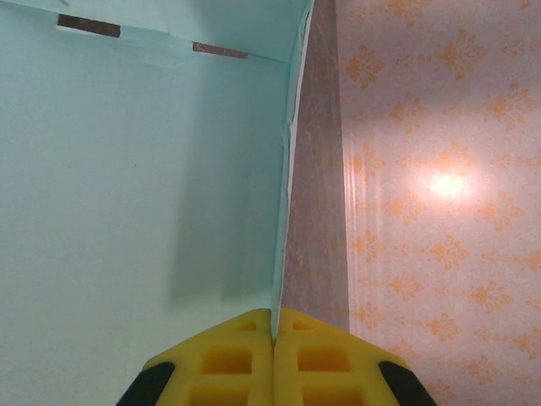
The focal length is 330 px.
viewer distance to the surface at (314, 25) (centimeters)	38.3
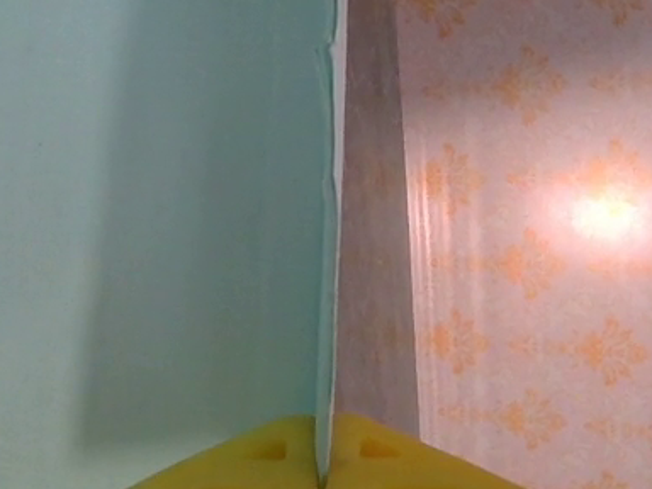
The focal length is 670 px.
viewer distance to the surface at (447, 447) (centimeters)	62.0
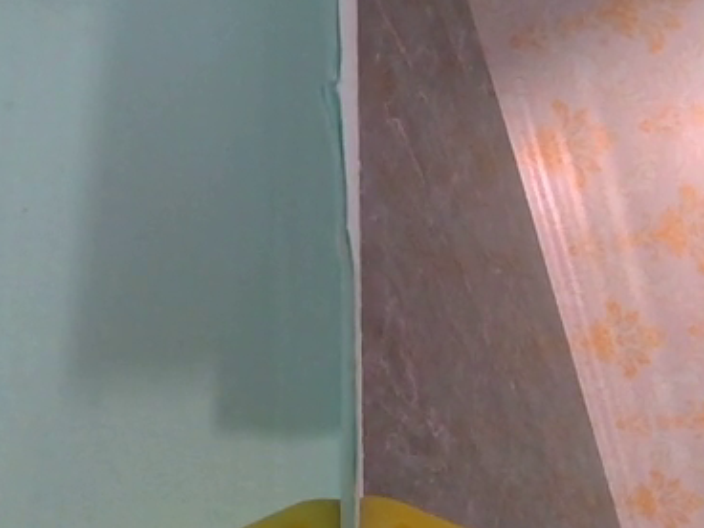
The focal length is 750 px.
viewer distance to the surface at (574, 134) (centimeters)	46.9
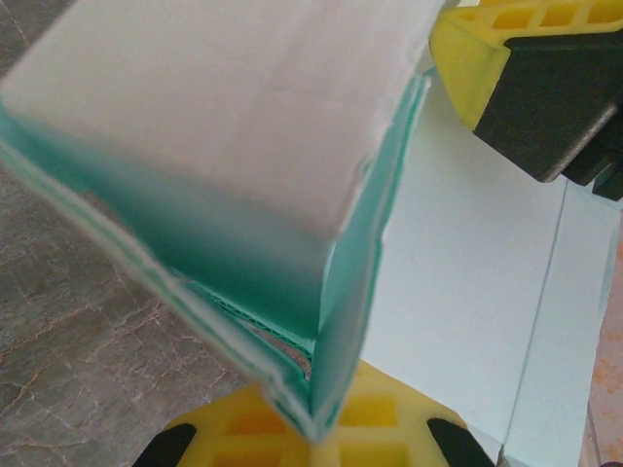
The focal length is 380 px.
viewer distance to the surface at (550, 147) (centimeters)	13.0
